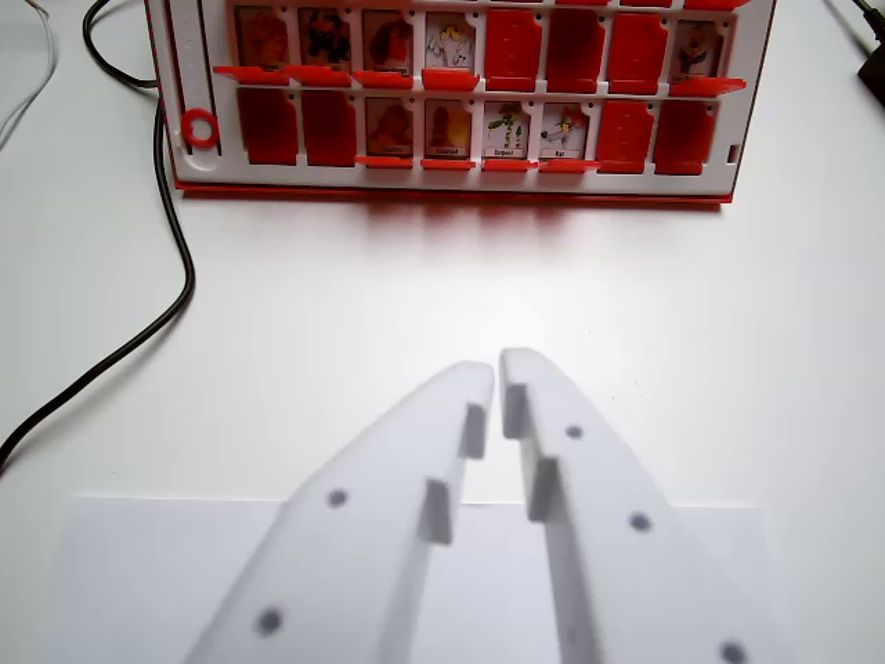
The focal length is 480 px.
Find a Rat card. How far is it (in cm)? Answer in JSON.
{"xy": [450, 40], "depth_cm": 24.1}
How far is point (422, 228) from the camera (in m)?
0.266
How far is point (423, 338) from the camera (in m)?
0.238
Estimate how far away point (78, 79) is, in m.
0.302
